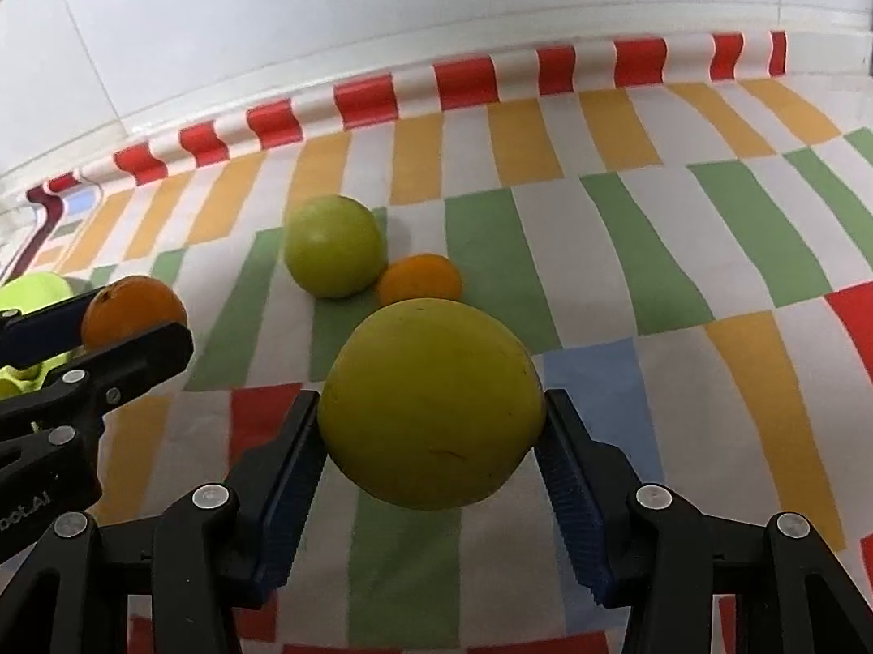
Q: Looking at the green fruit at (x=430, y=404), how wide is it?
A: 7.0 cm
B: 10.9 cm
C: 4.4 cm
A: C
Q: Which one is more in the foreground, the striped cloth or the green fruit at (x=430, y=404)?
A: the green fruit
B: the striped cloth
A: A
